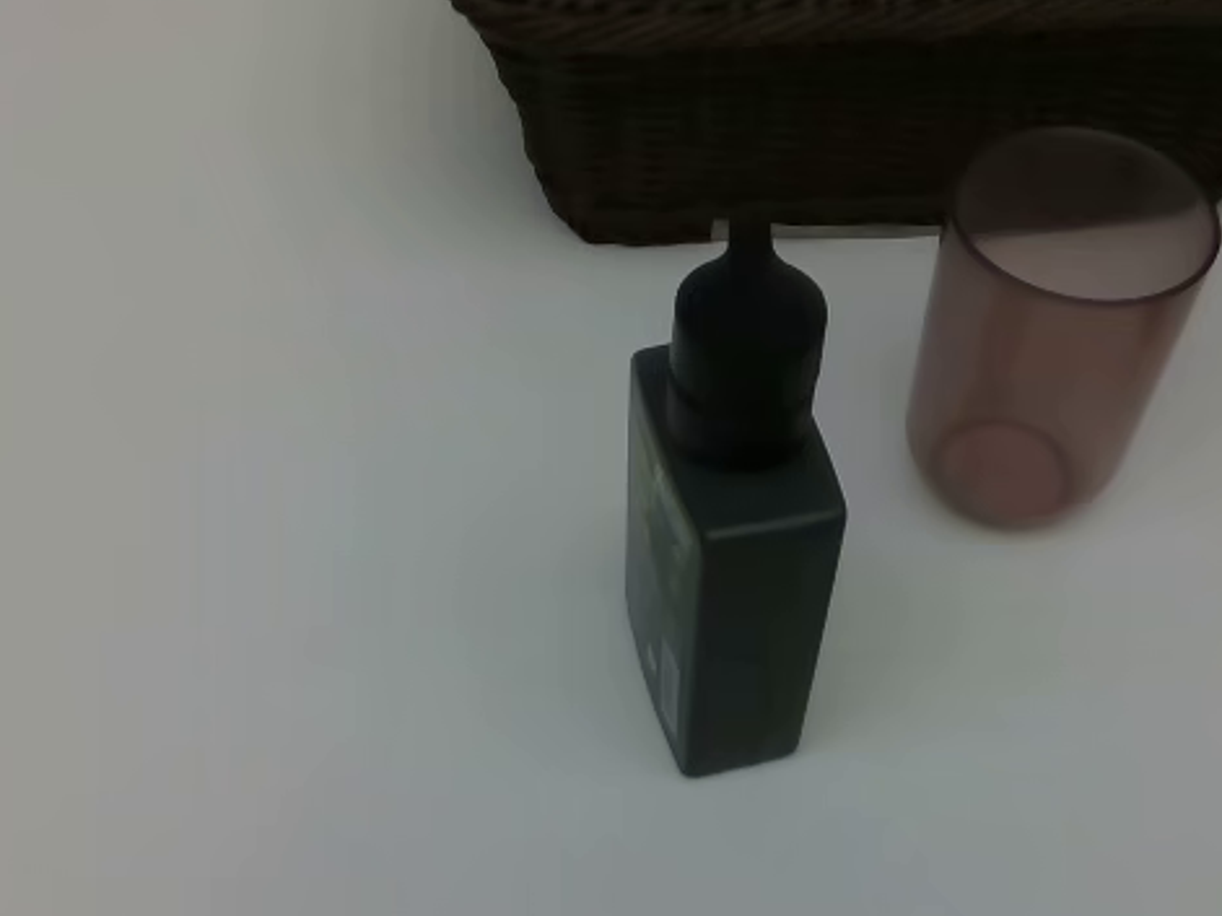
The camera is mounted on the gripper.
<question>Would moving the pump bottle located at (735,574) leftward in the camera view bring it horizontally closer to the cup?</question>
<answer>No</answer>
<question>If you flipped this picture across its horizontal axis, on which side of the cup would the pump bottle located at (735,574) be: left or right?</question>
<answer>Left</answer>
